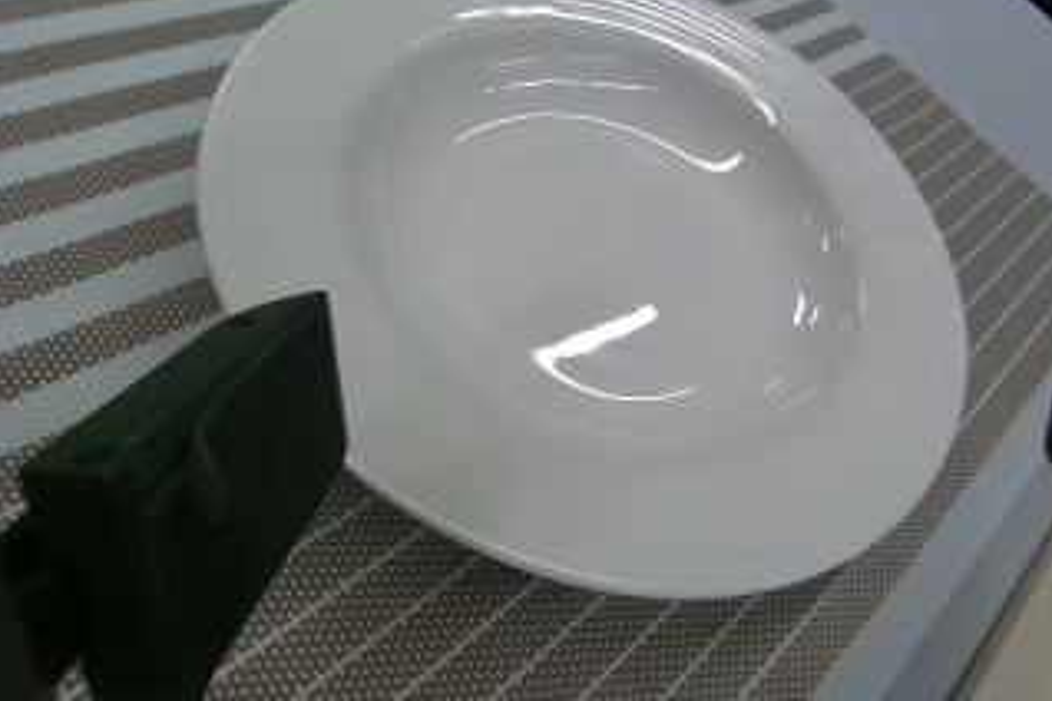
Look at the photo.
If the placemat at <74, 54> were picked up and set down at the plate at <597, 213>, it would have traveled across the image to the right.
Vertical direction in the photo, the plate at <597, 213> to the placemat at <74, 54>: up.
